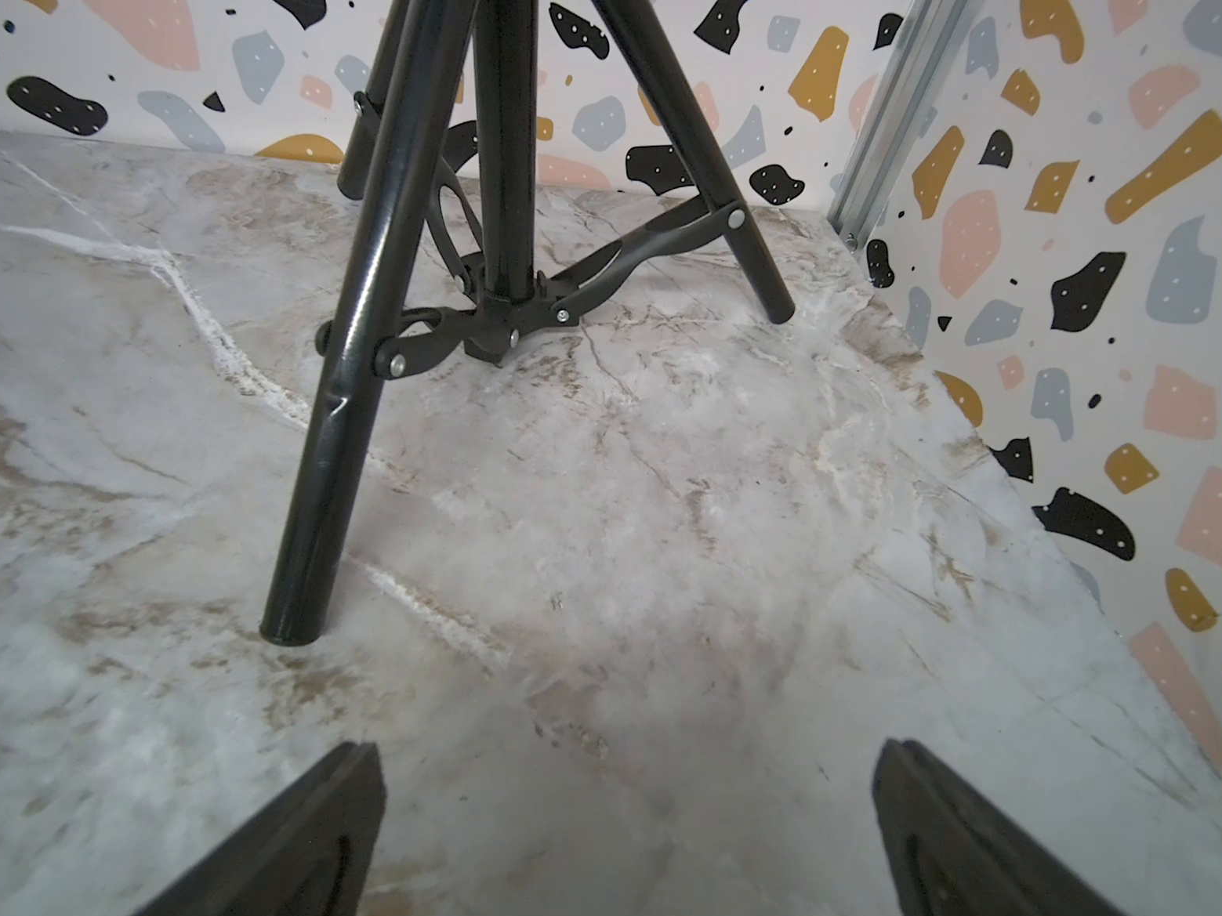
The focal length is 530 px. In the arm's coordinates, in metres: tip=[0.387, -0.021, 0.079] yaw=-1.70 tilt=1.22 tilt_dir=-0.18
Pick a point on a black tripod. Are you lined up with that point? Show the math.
Black tripod: at (346, 366)
Where the gripper would land if lowered straight down: (602, 841)
Error right in the image ≈ -0.080 m
Error up in the image ≈ 0.088 m
Image right, in the arm's axes = (cos(yaw), sin(yaw)) = (cos(-1.70), sin(-1.70)) = (-0.129, -0.992)
Image up, in the arm's axes = (-sin(yaw), cos(yaw)) = (0.992, -0.129)
Move = error right · image right + error up · image up = -0.080 · (-0.129, -0.992) + 0.088 · (0.992, -0.129) = (0.098, 0.068) m
Target = tip + move = (0.387, -0.021) + (0.098, 0.068) = (0.485, 0.047) m
Length of the move = √(0.098² + 0.068²) = 0.119 m
Lined up (within 0.02 m)? 0.119 ≥ 0.02, so no
